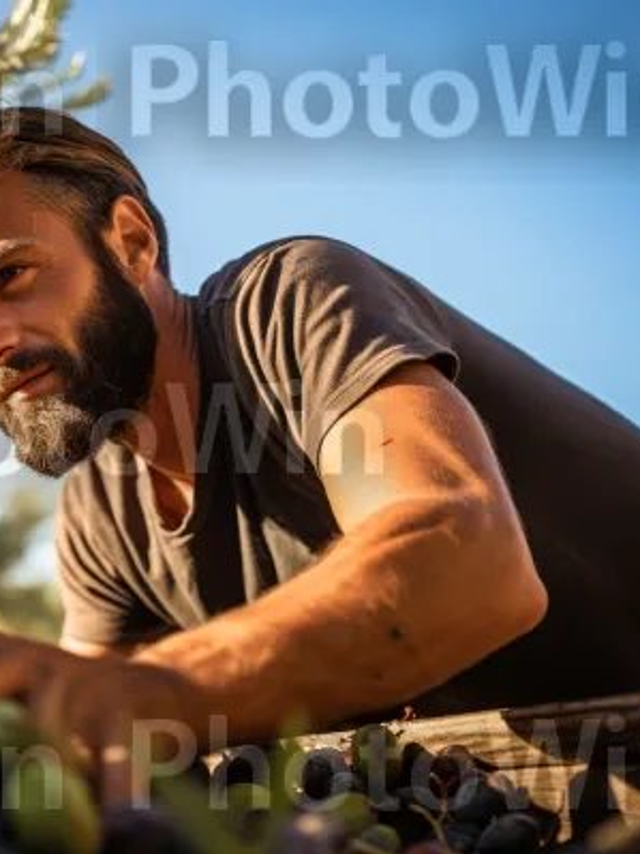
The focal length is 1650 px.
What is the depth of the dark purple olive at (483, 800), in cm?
51.7
